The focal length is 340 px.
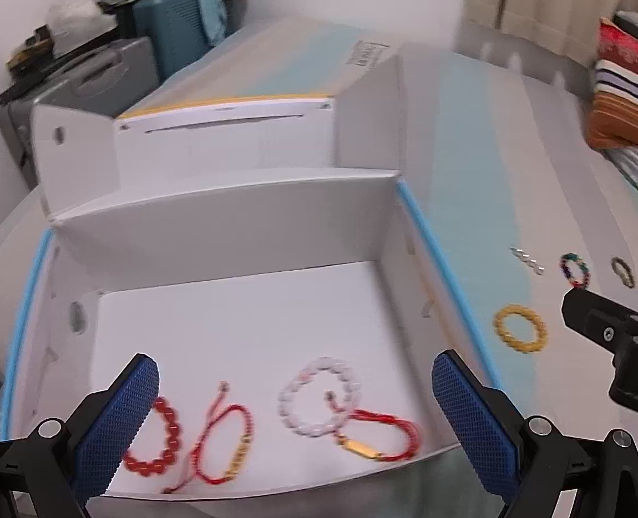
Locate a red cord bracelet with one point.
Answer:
[226,439]

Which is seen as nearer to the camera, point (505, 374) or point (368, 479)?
point (368, 479)

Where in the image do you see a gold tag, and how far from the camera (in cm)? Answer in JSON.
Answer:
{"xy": [360, 449], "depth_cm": 25.6}

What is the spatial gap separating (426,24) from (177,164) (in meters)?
1.056

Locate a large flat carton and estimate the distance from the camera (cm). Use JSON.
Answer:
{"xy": [269, 61], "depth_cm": 83.8}

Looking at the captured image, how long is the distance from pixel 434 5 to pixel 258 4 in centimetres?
66.1

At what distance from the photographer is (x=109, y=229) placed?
272 mm

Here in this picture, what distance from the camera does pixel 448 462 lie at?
9.89 inches

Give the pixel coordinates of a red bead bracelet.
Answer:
(157, 433)

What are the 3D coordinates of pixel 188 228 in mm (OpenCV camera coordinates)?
(-119, -28, 299)

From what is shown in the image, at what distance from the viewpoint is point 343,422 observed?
0.272 m

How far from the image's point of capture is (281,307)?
34.4cm

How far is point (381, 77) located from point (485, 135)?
469 mm

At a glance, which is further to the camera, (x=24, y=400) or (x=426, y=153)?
(x=426, y=153)

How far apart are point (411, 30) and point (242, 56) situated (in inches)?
24.79

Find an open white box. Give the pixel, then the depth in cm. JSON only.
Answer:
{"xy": [241, 212], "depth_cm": 29.9}

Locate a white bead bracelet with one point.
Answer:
(318,399)

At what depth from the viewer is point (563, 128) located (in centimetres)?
75.5

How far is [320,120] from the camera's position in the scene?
49.3cm

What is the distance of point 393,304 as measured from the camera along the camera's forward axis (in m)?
0.353

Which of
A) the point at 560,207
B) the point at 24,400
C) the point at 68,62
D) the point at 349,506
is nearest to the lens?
the point at 24,400

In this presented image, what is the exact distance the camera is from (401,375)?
0.997 feet

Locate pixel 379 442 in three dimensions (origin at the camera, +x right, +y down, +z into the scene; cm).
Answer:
(5.5, 15.7, 26.2)
